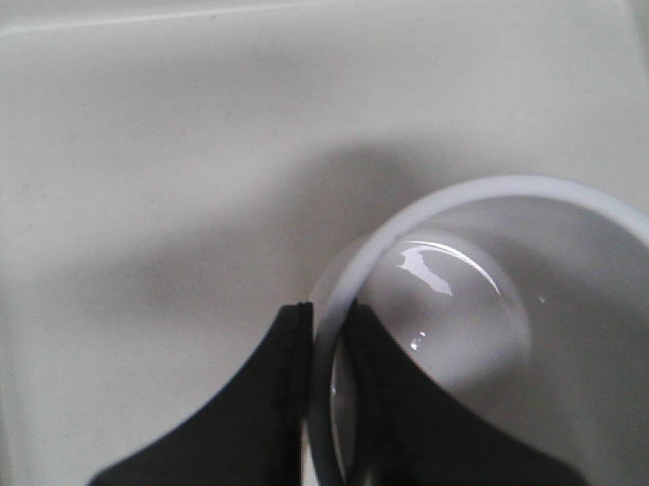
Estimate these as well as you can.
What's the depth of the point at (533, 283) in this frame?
0.172 m.

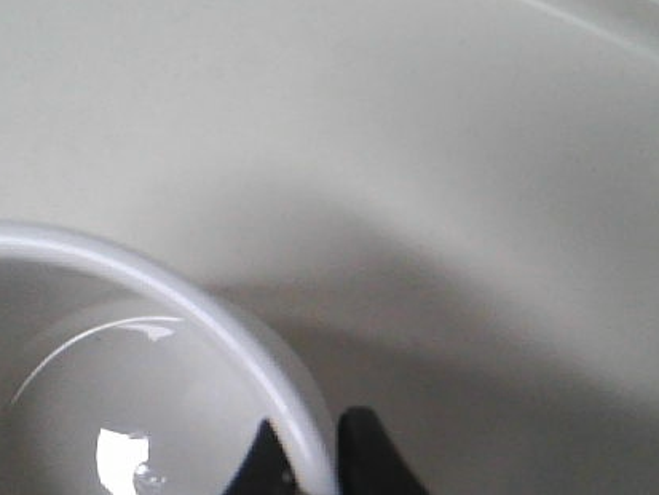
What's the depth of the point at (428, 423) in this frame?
0.185 m.

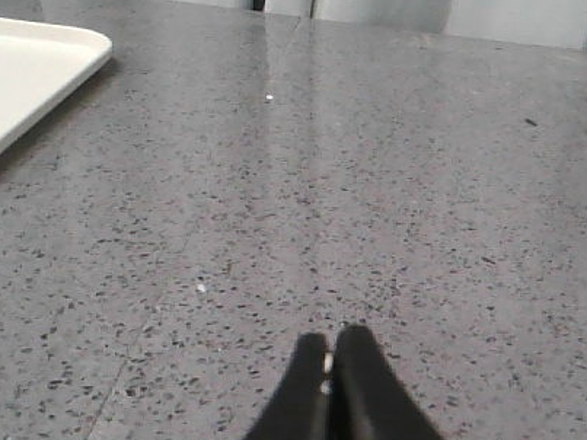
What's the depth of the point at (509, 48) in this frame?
0.573 m.

